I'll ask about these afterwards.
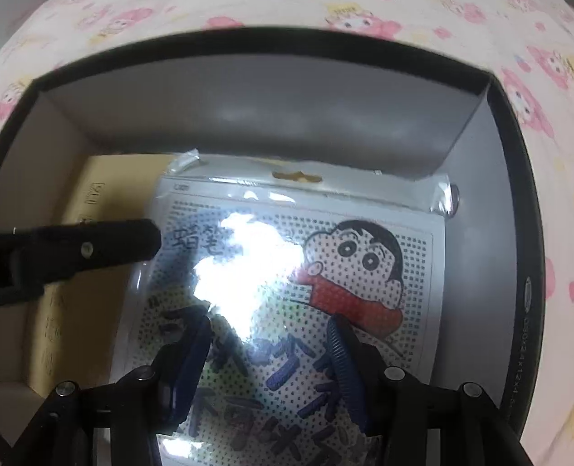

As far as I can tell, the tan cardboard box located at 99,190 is 7.1 in from the camera.
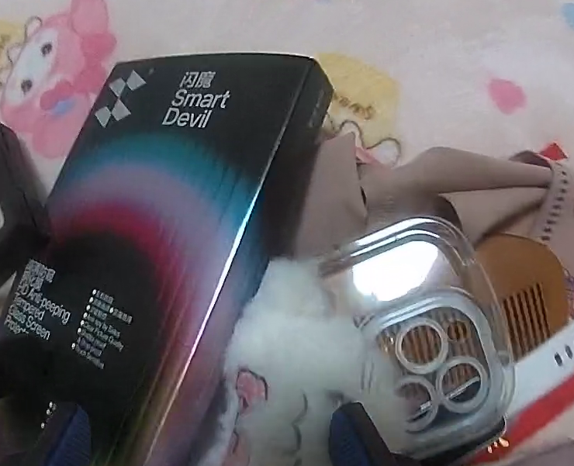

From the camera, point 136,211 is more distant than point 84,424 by 2.1 in.
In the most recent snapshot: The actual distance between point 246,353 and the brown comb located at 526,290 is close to 3.9 in.
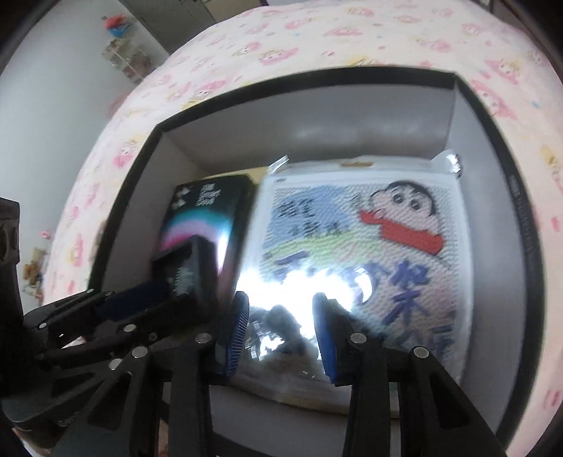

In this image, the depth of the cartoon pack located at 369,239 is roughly 5.3 in.
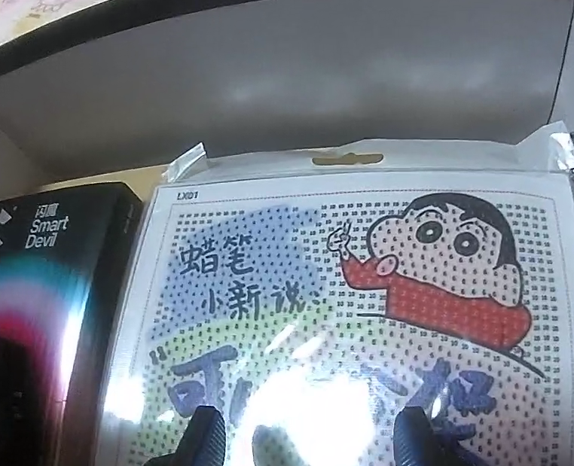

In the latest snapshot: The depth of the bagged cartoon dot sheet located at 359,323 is 5.7 in.
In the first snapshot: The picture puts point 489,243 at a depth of 3.9 in.
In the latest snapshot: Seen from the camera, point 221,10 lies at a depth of 6.5 in.
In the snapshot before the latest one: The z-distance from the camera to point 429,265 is 4.4 in.
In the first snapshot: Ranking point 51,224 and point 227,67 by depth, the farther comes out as point 51,224.
